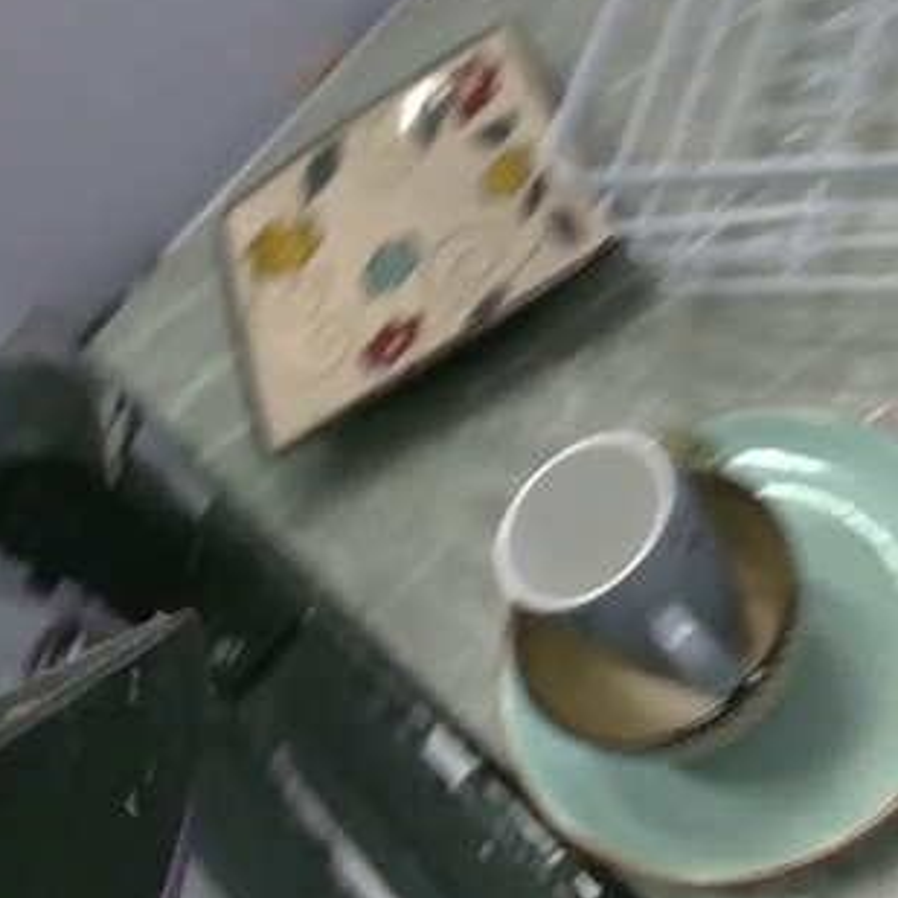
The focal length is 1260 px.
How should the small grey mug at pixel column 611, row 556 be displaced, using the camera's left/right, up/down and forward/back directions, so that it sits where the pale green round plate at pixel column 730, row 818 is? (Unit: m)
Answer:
0.044 meters right, 0.099 meters down, 0.038 meters forward.
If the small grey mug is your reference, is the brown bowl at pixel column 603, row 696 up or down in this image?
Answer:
Down.
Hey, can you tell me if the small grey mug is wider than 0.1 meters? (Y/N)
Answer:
N.
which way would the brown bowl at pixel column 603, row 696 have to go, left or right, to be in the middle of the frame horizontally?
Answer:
Left.
